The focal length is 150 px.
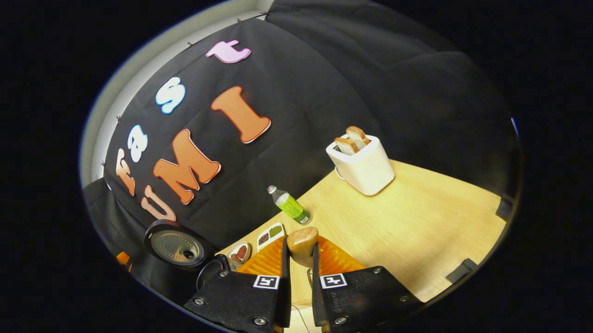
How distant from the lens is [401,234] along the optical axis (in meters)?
0.224

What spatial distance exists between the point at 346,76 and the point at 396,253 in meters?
0.803

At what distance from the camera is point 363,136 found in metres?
0.338

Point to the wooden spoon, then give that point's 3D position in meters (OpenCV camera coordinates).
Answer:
[302,242], at (0.003, 0.067, 0.108)

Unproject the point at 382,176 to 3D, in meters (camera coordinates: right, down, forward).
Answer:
(0.217, 0.020, 0.340)

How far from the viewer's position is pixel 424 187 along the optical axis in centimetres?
26.5

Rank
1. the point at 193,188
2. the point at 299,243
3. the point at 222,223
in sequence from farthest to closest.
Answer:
1. the point at 222,223
2. the point at 193,188
3. the point at 299,243

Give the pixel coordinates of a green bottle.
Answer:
[291, 204]

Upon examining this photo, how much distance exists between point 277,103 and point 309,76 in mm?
226

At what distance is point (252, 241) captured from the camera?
59.5cm

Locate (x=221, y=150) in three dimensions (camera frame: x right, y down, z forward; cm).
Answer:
(-34.7, -10.2, 59.6)

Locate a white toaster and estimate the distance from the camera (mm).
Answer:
(363,162), 320 mm

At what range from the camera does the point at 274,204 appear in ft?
2.382

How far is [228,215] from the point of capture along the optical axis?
0.699m

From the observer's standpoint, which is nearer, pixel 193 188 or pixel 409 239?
pixel 409 239

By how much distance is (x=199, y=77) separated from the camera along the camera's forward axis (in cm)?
45.5

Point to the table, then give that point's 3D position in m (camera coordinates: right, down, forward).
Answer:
(417, 222), at (0.249, 0.124, 0.215)

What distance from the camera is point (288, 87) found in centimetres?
57.3

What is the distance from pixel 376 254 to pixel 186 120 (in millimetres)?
878

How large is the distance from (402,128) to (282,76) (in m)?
0.630

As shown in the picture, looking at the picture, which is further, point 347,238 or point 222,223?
point 222,223
